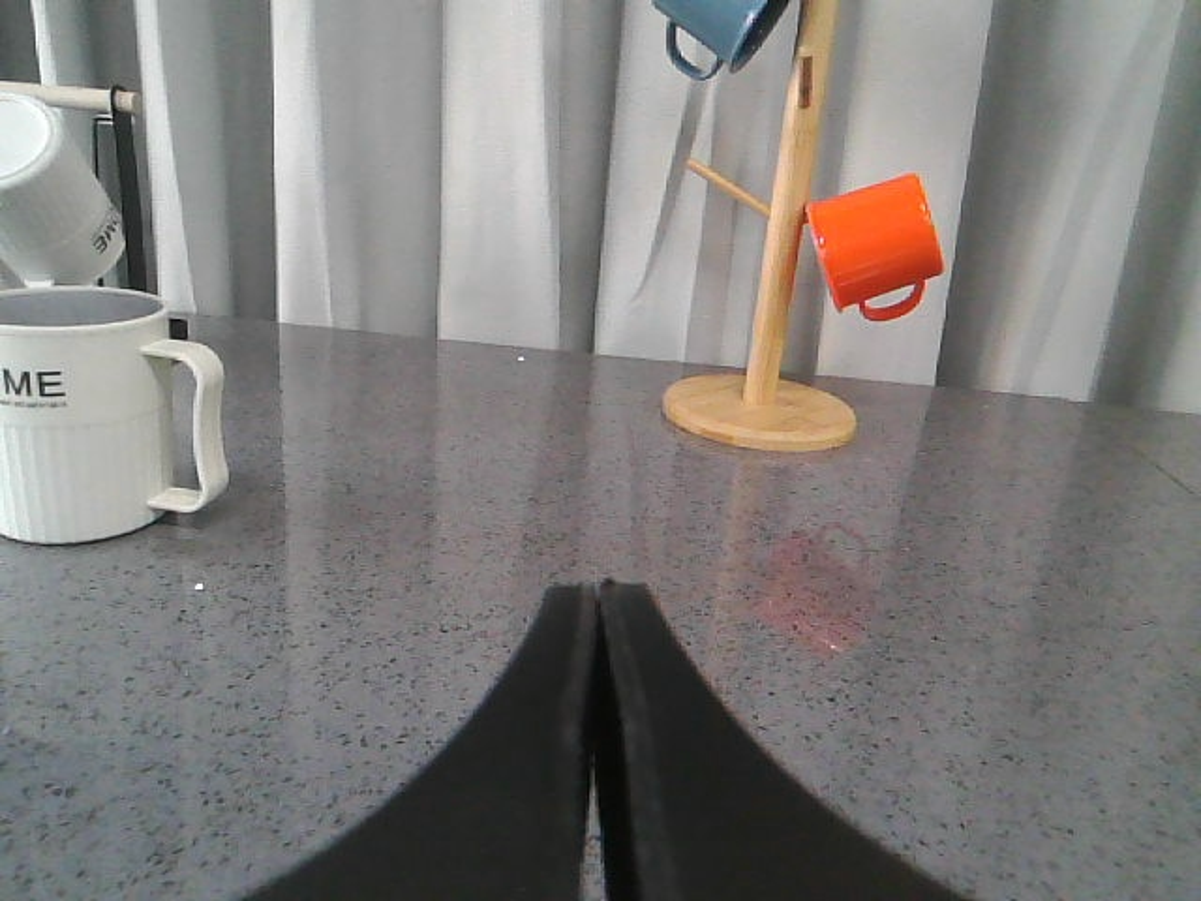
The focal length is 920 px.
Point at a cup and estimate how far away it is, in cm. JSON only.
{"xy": [89, 355], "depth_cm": 37.5}
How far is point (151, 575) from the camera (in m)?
0.384
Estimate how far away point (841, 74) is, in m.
0.688
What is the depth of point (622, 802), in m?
0.078
